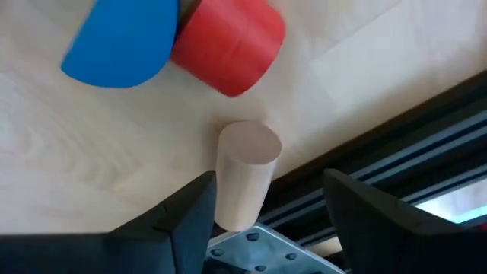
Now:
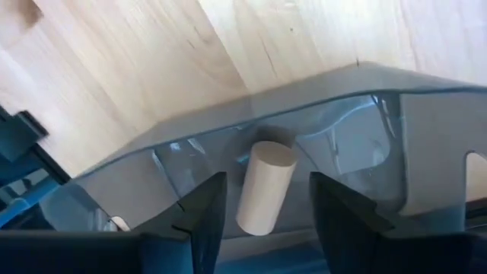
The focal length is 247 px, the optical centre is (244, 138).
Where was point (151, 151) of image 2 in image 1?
out of view
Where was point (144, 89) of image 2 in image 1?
out of view
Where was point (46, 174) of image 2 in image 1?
out of view
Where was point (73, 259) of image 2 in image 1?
on the gripper
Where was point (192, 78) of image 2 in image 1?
out of view
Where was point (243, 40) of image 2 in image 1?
out of view
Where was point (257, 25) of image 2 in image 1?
out of view
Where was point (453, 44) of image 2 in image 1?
out of view
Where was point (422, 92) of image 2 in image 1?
out of view
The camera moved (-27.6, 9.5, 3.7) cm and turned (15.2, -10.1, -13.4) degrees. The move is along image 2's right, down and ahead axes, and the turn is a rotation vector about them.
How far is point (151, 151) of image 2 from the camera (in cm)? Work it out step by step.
Match in image 1: out of view, so can't triangulate
Estimated depth: about 19.4 cm
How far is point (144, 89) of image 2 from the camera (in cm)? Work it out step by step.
Match in image 1: out of view, so can't triangulate
Estimated depth: about 17.0 cm
